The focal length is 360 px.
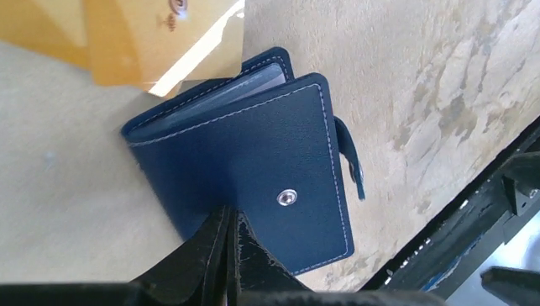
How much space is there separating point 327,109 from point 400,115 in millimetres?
102

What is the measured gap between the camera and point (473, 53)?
0.751 feet

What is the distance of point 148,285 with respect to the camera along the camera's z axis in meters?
0.07

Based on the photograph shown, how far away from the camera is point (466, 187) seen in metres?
0.31

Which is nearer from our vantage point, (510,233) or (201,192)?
(201,192)

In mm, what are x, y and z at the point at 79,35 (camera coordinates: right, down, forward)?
(-58, -36, 106)

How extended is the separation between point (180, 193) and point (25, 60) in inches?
2.73

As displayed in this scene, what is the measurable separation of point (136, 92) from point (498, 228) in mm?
368

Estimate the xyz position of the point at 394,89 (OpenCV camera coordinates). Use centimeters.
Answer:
(6.9, -3.5, 20.6)

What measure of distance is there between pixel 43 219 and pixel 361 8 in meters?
0.16

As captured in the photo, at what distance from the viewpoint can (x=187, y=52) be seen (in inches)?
4.90

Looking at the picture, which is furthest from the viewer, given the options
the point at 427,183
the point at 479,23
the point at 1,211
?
the point at 427,183

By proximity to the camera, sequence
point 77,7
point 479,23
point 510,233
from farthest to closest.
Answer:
point 510,233 > point 479,23 > point 77,7

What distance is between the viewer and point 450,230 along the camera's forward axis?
31.6cm

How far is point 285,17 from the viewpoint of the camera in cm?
15.1

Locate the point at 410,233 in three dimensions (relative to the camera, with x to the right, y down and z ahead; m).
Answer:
(0.110, 0.063, 0.290)

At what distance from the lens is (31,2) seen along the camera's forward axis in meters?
0.10

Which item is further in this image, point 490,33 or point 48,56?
point 490,33

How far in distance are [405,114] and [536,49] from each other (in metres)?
0.13

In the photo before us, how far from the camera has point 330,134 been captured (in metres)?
0.14

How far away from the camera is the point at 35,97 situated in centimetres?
11.5

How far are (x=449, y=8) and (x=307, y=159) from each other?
0.13 meters
